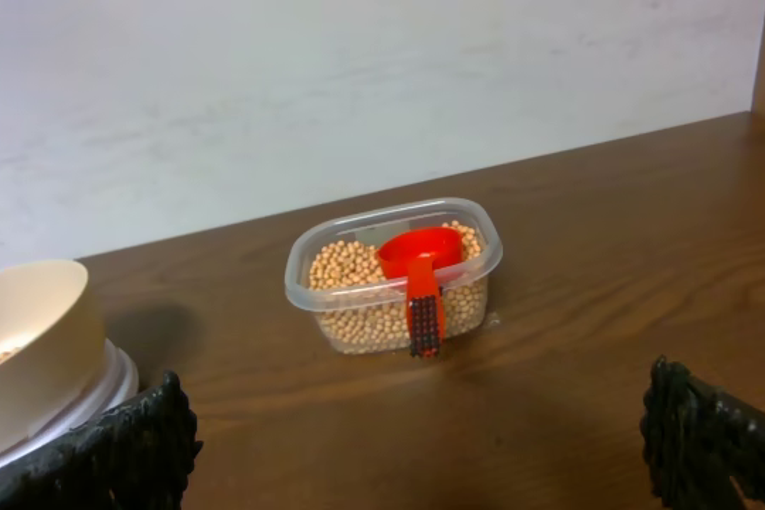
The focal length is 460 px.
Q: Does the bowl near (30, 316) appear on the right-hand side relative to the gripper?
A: No.
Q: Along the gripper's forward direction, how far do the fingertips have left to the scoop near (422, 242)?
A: Approximately 10.4 inches.
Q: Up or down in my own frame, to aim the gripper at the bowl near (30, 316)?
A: Down.
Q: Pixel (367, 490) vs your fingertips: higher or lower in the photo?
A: Lower.
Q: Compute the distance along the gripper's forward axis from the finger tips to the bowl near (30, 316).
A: Approximately 9.3 inches.
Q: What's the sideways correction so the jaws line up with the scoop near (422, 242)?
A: Right 0.4 inches.
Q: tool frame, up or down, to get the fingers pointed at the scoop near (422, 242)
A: Down.
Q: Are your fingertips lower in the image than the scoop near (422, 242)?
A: Yes.
